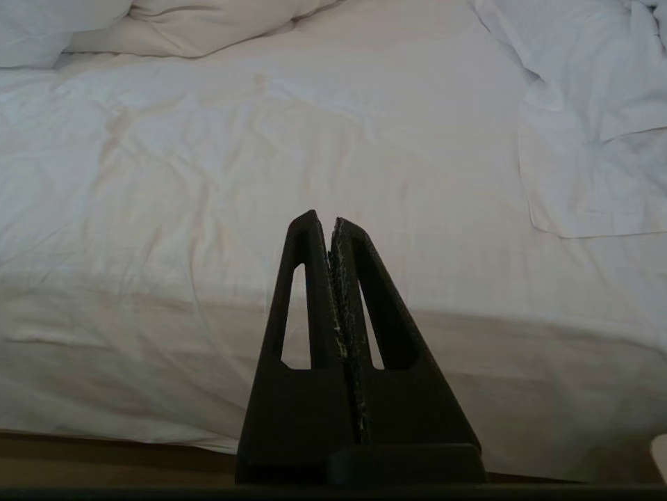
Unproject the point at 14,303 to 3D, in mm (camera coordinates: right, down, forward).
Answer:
(-286, 48, 377)

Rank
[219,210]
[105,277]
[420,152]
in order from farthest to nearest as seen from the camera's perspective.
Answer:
[420,152]
[219,210]
[105,277]

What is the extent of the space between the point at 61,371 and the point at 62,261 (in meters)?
0.12

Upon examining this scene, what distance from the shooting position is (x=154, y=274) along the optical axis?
0.36m

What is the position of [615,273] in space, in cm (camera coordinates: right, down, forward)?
(21.7, 1.8, 36.5)

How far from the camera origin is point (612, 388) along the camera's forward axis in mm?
369

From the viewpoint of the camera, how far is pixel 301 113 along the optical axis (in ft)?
1.74

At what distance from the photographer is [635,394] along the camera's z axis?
0.37 meters

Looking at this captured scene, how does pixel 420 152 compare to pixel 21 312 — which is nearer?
pixel 21 312

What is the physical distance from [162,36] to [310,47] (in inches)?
8.99

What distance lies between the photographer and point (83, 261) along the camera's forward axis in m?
0.37

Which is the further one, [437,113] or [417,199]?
[437,113]

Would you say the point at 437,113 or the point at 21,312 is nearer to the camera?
the point at 21,312

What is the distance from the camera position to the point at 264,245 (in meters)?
0.38

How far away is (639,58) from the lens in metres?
0.43

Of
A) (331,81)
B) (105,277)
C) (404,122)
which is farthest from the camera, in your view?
(331,81)

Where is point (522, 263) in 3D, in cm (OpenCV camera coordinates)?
(14.7, 1.0, 36.8)

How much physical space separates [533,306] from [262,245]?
0.714 feet

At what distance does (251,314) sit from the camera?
36.3cm

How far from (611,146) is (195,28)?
57.3 cm

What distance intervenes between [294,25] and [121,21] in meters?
0.28

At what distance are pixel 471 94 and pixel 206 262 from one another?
0.38 meters
